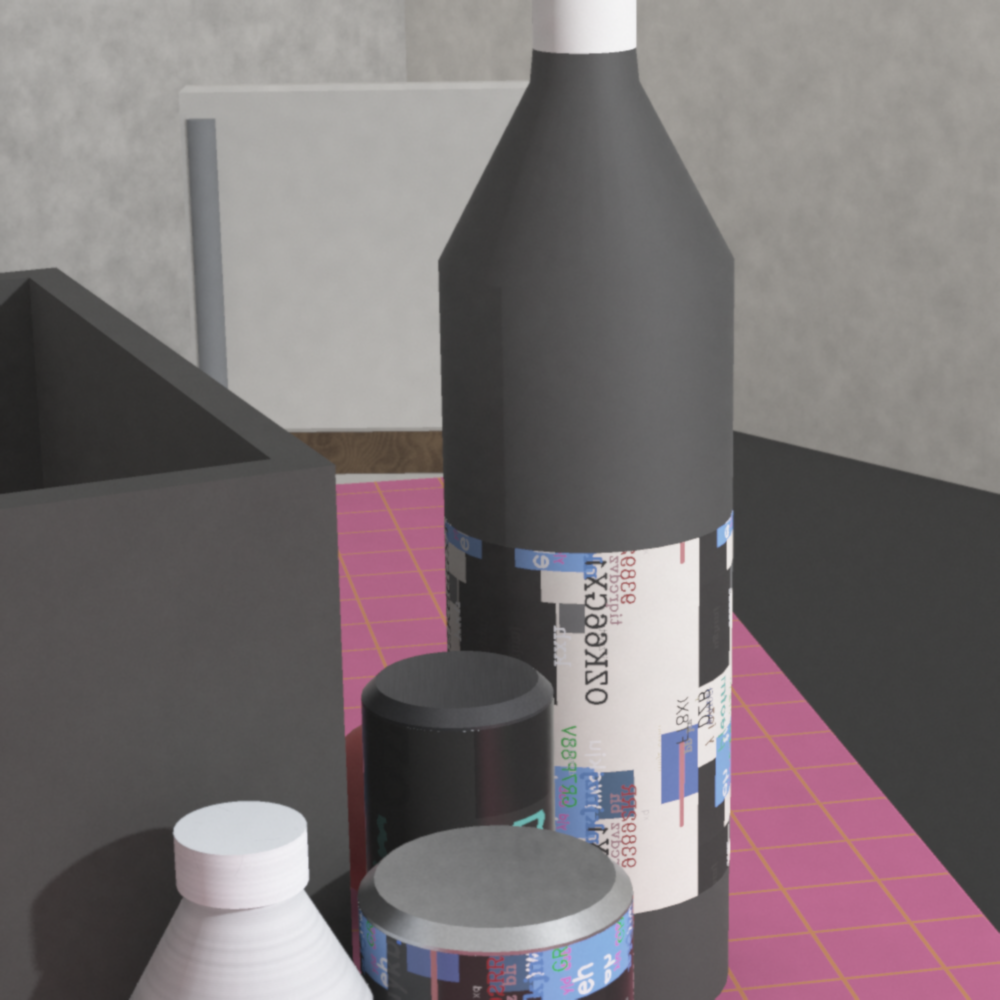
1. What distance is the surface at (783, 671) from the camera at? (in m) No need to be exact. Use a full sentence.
From the lens, the surface at (783, 671) is about 3.4 meters away.
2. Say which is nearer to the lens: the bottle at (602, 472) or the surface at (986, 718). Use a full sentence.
In this photo, of the bottle at (602, 472) and the surface at (986, 718), the one closer to the camera is the bottle at (602, 472).
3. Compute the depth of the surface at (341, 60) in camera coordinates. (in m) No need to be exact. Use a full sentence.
In this image, the depth of the surface at (341, 60) is roughly 4.8 meters.
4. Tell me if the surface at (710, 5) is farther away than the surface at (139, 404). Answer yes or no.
Yes
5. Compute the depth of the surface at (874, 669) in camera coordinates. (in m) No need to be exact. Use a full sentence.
In camera coordinates, the surface at (874, 669) has a depth of 3.4 meters.
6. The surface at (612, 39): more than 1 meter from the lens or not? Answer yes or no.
No
